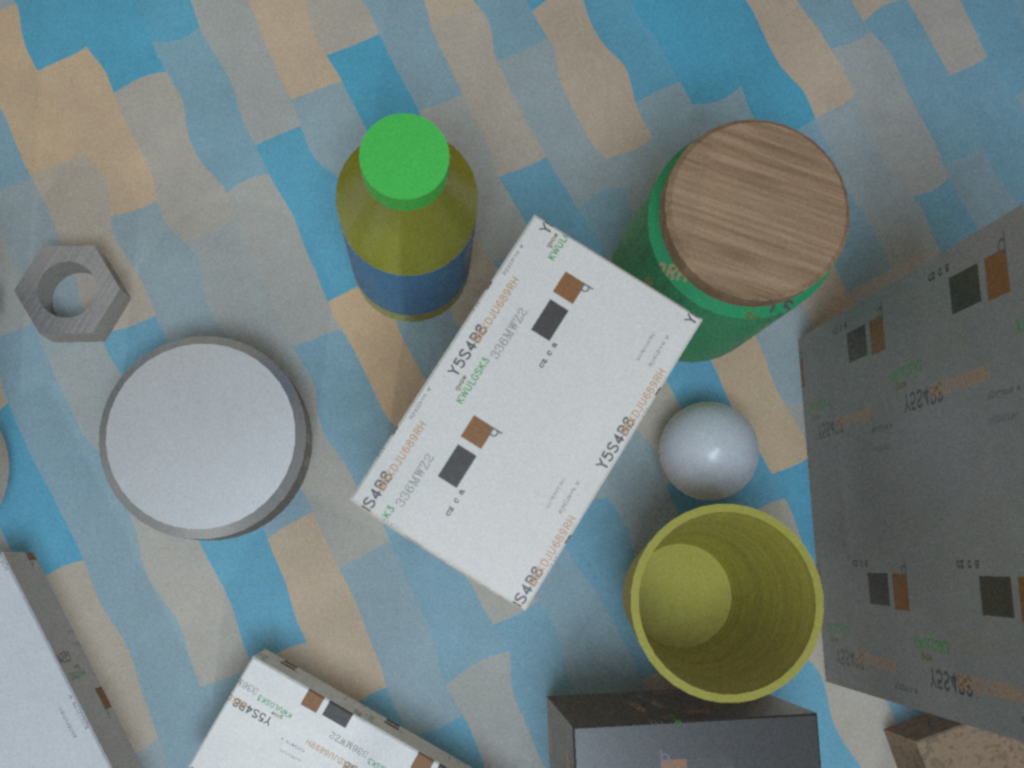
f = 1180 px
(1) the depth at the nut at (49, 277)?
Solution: Estimated at 515 mm.
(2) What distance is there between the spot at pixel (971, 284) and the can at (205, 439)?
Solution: I'd say 299 mm.
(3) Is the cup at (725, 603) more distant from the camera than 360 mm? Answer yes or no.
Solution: Yes
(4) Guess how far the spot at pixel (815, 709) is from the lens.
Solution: I'd say 522 mm.
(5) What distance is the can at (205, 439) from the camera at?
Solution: Depth: 487 mm.
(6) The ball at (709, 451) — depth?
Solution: 493 mm or so.
